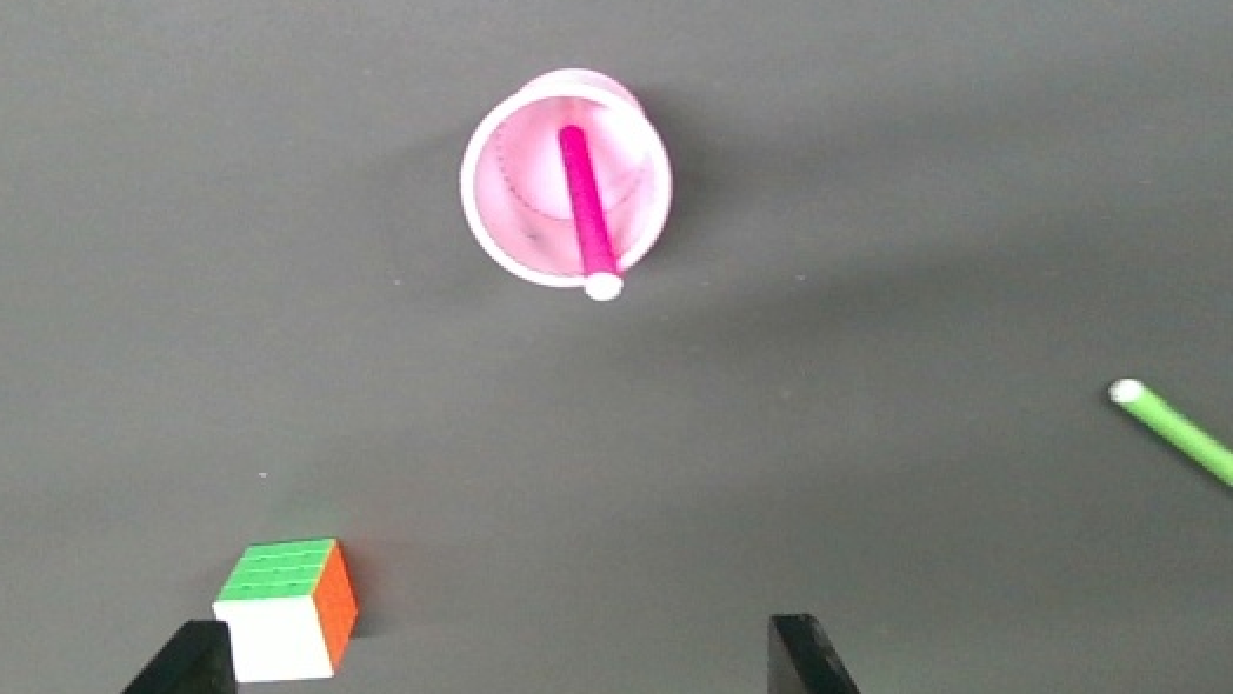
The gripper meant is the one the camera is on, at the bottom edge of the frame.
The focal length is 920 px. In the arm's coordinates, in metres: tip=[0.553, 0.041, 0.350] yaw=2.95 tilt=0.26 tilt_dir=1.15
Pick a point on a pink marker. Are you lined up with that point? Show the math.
Pink marker: at (598, 264)
Where the gripper would land: (574, 270)
Error right in the image: about 0.012 m
Error up in the image: about 0.008 m
Image right, in the arm's axes = (cos(yaw), sin(yaw)) = (cos(2.95), sin(2.95)) = (-0.982, 0.190)
Image up, in the arm's axes = (-sin(yaw), cos(yaw)) = (-0.190, -0.982)
Move = error right * image right + error up * image up = 0.012 * (-0.982, 0.190) + 0.008 * (-0.190, -0.982) = (-0.013, -0.006) m
Target = tip + move = (0.553, 0.041) + (-0.013, -0.006) = (0.540, 0.035) m
Length of the move = sqrt((-0.013)^2 + (-0.006)^2) = 0.014 m
Lined up (within 0.02 m)? 0.014 < 0.02, so yes
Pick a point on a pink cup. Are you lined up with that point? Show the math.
Pink cup: at (516, 191)
Where the gripper would land: (574, 270)
Error right in the image: about -0.035 m
Error up in the image: about 0.020 m
Image right, in the arm's axes = (cos(yaw), sin(yaw)) = (cos(2.95), sin(2.95)) = (-0.982, 0.190)
Image up, in the arm's axes = (-sin(yaw), cos(yaw)) = (-0.190, -0.982)
Move = error right * image right + error up * image up = -0.035 * (-0.982, 0.190) + 0.020 * (-0.190, -0.982) = (0.031, -0.026) m
Target = tip + move = (0.553, 0.041) + (0.031, -0.026) = (0.584, 0.015) m
Length of the move = sqrt(0.031^2 + (-0.026)^2) = 0.040 m
Lined up (within 0.02 m)? 0.040 >= 0.02, so no
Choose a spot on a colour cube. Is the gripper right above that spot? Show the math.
Colour cube: at (285, 603)
Where the gripper would land: (574, 270)
Error right in the image: about -0.175 m
Error up in the image: about -0.213 m
Image right, in the arm's axes = (cos(yaw), sin(yaw)) = (cos(2.95), sin(2.95)) = (-0.982, 0.190)
Image up, in the arm's axes = (-sin(yaw), cos(yaw)) = (-0.190, -0.982)
Move = error right * image right + error up * image up = -0.175 * (-0.982, 0.190) + (-0.213) * (-0.190, -0.982) = (0.212, 0.176) m
Target = tip + move = (0.553, 0.041) + (0.212, 0.176) = (0.765, 0.217) m
Length of the move = sqrt(0.212^2 + 0.176^2) = 0.276 m
Lined up (within 0.02 m)? 0.276 >= 0.02, so no
